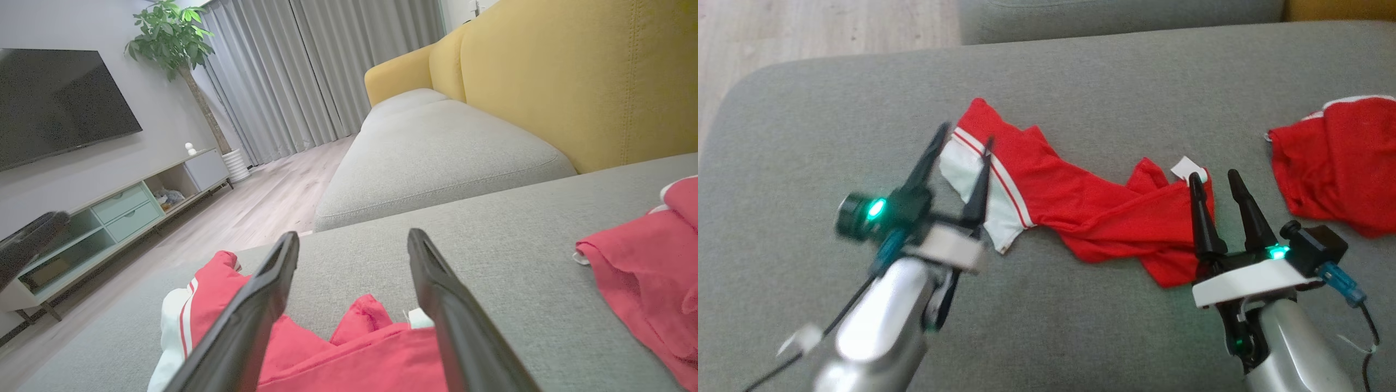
Report the depth value at the point at <230, 66>. I need it in meters. -> 3.43 m
Is it the case that the point at <57, 48> is closer to the camera than the garment at <361, 319>? Answer yes or no. -> no
The point at <491, 283> vs the point at <210, 57>: is the first one nearer the camera? Answer yes or no. -> yes
Which is further off, the point at <191, 51> or the point at <301, 348>? -> the point at <191, 51>
Depth of the point at <224, 103> from the viewer (meters)? -> 3.65 m
